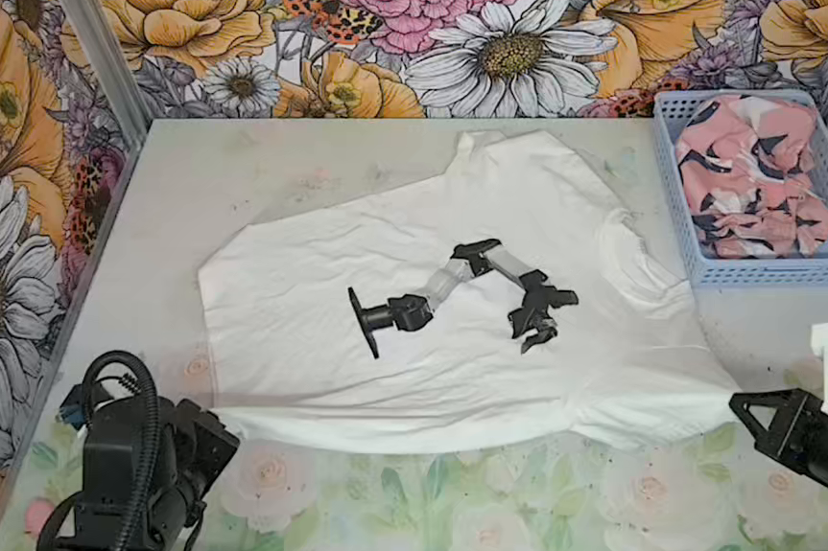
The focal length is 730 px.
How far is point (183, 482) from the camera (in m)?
0.599
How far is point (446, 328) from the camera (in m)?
0.990
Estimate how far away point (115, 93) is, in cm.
118.8
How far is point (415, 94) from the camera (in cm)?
123.2
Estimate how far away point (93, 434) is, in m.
0.513
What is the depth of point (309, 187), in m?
1.152
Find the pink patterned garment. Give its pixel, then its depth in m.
(745, 161), 1.112 m
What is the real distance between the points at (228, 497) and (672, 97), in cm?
87.1
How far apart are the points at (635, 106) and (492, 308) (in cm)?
48.3
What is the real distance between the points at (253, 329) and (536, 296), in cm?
39.0
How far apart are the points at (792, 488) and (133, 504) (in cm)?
72.5
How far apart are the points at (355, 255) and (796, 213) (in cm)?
65.9
